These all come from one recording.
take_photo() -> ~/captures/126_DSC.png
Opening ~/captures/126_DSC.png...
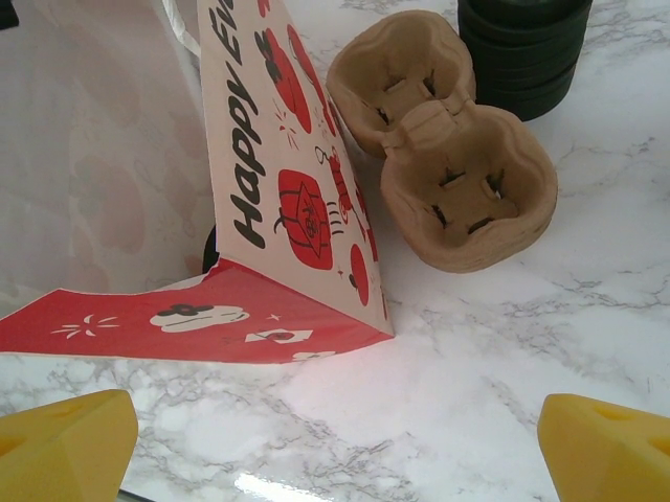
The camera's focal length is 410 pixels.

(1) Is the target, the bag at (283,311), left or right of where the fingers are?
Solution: It's left for the bag at (283,311).
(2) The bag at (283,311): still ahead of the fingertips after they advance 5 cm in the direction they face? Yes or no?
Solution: yes
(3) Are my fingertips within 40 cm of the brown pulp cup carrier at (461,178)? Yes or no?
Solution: yes
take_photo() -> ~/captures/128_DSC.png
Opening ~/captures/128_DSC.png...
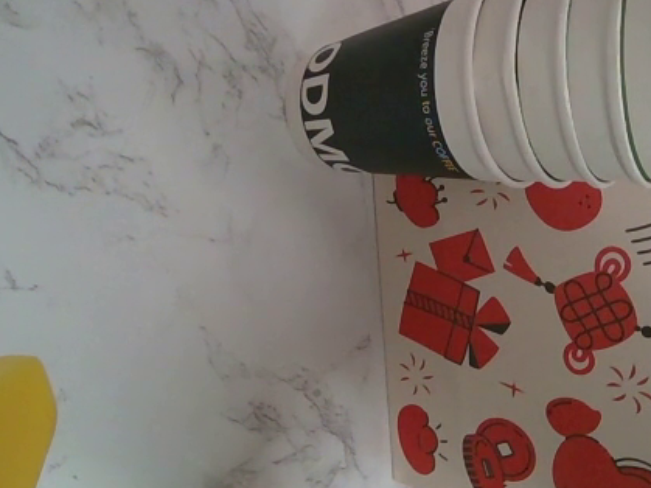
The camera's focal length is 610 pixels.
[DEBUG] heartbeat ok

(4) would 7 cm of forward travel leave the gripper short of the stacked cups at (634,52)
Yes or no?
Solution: yes
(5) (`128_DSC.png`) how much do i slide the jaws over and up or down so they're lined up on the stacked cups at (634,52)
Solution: Correction is 8.5 cm right and 2.1 cm up.
